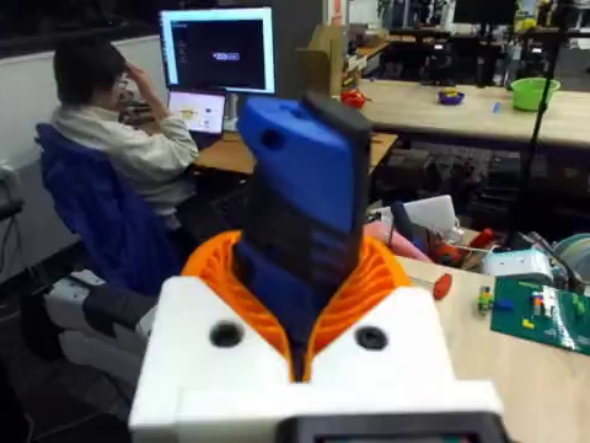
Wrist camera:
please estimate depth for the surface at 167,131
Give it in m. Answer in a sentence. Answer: The depth of the surface at 167,131 is 1.7 m.
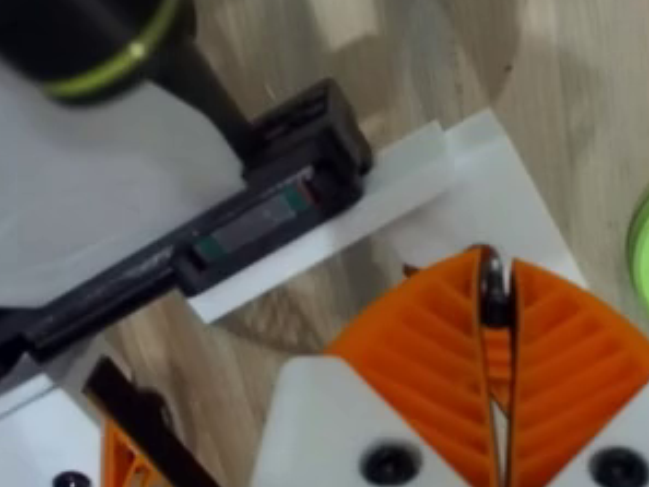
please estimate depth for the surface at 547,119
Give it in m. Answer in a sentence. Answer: The depth of the surface at 547,119 is 0.4 m.
